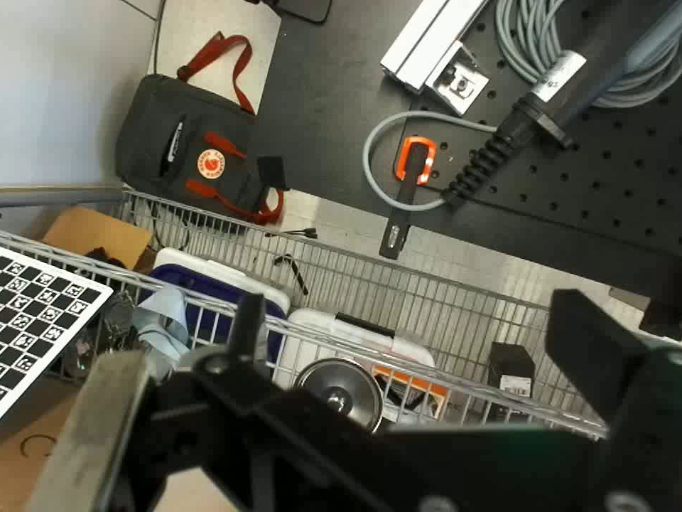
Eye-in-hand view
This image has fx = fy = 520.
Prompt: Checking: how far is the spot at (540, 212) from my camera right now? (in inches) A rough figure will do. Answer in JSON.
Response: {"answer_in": 18}

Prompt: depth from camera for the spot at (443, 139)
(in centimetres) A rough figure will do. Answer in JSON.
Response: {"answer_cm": 47}

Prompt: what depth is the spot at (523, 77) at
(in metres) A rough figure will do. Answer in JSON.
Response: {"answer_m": 0.45}

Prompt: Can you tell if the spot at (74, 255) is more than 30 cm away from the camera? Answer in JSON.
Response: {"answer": true}

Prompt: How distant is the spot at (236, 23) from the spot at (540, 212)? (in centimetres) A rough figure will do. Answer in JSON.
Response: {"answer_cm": 108}

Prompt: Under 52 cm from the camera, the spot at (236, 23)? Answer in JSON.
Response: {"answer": false}

